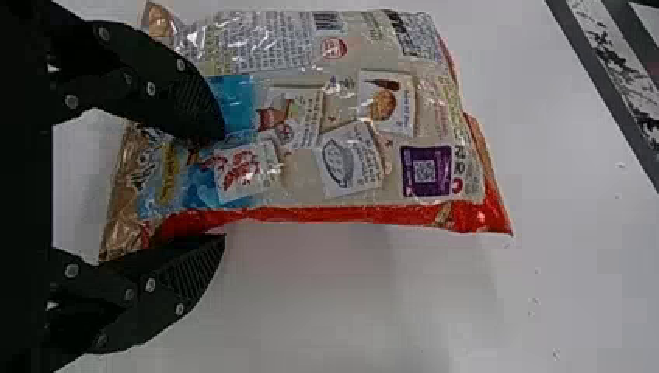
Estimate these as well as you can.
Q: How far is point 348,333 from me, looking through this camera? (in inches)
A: 7.8in
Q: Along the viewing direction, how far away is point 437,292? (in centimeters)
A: 22.6cm
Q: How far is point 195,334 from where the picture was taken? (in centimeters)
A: 17.3cm
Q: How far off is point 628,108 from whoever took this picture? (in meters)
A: 1.878m
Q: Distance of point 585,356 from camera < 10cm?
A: no
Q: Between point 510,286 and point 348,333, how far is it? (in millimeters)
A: 131mm
